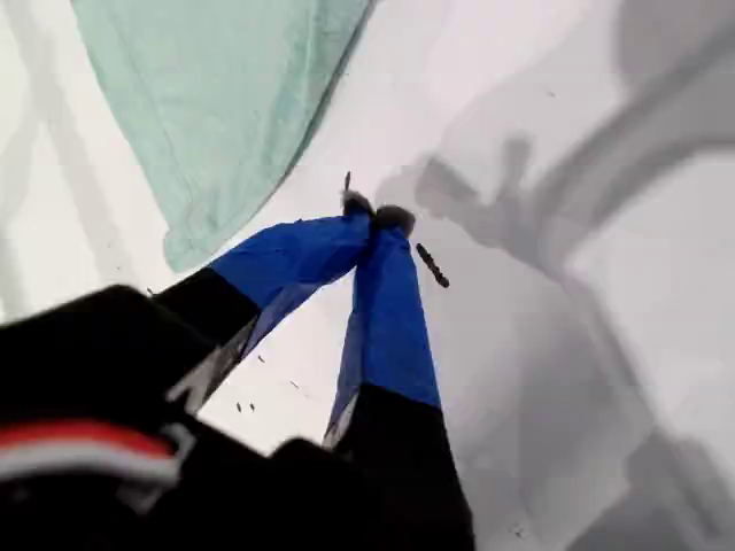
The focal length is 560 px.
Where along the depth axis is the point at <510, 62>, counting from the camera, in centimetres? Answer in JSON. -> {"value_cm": 14.1}
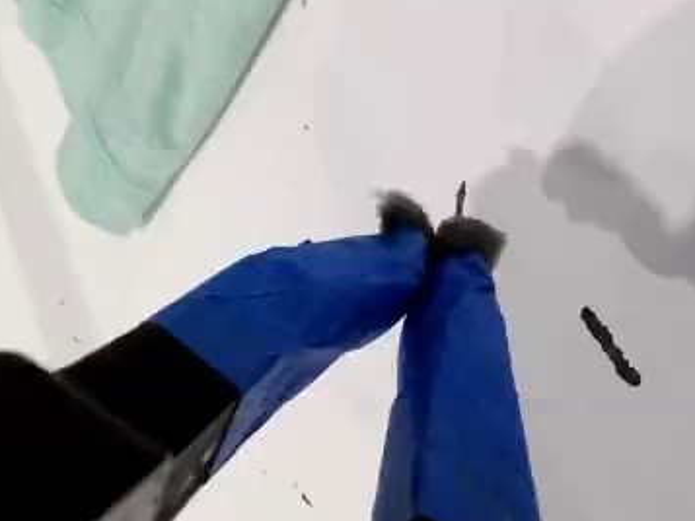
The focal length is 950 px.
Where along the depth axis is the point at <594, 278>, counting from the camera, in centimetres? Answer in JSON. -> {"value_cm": 15.7}
